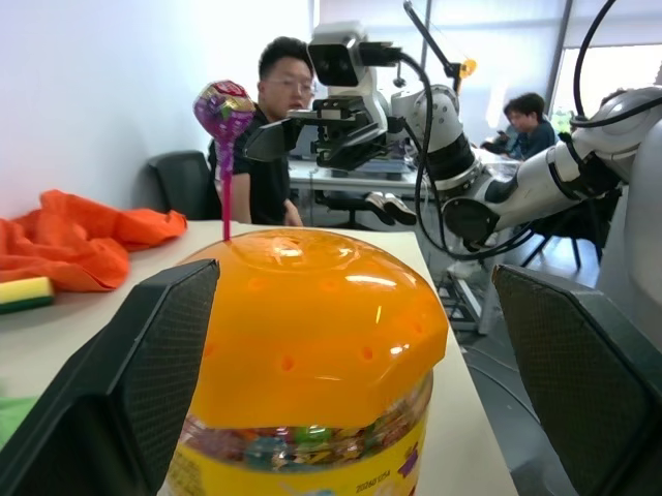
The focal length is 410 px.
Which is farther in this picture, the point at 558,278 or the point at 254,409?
the point at 254,409

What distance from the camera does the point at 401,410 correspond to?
0.561 ft

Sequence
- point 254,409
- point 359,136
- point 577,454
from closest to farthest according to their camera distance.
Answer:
point 577,454 < point 254,409 < point 359,136

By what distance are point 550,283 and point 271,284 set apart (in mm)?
109

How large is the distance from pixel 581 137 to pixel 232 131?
34.0 cm

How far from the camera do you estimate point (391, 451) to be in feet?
0.56

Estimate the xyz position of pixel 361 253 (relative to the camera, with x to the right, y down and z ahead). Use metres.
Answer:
(0.016, 0.003, 0.198)

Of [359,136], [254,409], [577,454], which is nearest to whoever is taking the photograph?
[577,454]

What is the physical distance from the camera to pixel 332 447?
0.504 ft

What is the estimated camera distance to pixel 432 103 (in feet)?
1.29

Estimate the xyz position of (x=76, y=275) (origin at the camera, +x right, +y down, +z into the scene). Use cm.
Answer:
(-36.9, 4.0, 58.7)

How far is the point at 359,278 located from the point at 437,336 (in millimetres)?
41

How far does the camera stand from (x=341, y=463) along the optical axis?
0.16 m

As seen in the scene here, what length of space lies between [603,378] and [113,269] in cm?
71.7

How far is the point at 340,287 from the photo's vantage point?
0.17m

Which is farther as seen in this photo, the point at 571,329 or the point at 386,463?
the point at 386,463

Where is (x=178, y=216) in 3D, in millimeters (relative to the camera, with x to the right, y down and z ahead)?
(-329, -68, 885)

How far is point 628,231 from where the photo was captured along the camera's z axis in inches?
13.55

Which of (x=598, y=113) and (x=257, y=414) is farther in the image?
(x=598, y=113)

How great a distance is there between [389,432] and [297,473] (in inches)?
1.58

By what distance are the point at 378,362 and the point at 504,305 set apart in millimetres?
62

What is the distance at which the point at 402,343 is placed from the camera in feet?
0.52

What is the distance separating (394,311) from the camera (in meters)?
0.17
